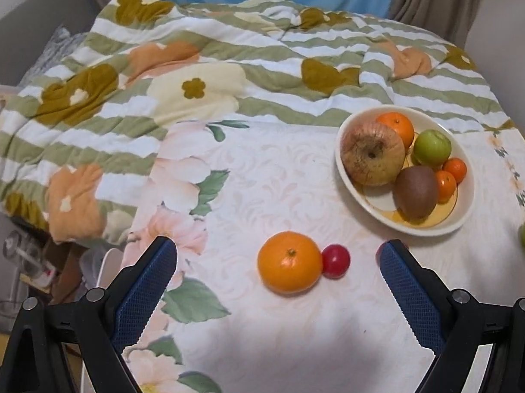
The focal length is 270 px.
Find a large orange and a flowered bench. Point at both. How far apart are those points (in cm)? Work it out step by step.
Large orange: at (290, 268), depth ≈ 20.9 cm
Flowered bench: at (281, 354), depth ≈ 19.9 cm
Difference across the image ≈ 8.8 cm
Depth difference = 20.9 - 19.9 = 1.0 cm
Straight-line distance = √(difference across the image² + depth difference²) = √(8.8² + 1.0²) = 8.9 cm
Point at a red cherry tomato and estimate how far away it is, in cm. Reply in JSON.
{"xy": [336, 260], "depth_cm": 23.3}
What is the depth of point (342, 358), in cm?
19.5
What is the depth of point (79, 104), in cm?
65.7
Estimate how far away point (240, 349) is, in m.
0.200
